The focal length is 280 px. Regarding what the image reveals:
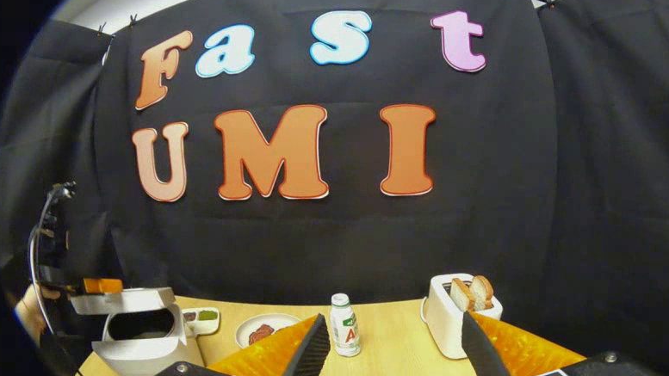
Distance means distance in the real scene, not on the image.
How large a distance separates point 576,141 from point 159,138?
1.407 meters

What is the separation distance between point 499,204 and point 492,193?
0.050 m

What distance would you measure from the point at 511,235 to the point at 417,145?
1.533 feet

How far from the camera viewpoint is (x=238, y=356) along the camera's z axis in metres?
0.093

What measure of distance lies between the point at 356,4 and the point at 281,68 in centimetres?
34.5

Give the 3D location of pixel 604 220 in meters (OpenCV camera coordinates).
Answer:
(0.748, 0.101, 0.488)

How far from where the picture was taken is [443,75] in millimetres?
725

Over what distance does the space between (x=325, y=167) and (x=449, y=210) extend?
1.297ft

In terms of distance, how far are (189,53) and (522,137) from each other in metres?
1.183

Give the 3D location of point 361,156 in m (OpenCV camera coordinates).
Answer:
(0.073, -0.101, 0.766)

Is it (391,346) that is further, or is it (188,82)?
(188,82)

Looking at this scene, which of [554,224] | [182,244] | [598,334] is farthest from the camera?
[182,244]

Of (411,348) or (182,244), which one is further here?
(182,244)

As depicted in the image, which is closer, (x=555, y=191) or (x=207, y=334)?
(x=207, y=334)

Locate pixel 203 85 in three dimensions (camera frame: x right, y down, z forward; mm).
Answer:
(-445, -373, 773)

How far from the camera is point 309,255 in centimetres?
81.7

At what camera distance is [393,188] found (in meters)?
0.771

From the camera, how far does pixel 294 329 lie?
123 millimetres

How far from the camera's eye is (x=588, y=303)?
47.8 cm

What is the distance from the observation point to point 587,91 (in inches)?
22.04

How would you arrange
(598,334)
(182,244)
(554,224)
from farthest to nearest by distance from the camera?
(182,244) → (554,224) → (598,334)

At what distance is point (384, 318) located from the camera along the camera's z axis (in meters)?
0.644

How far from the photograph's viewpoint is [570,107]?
25.66 inches
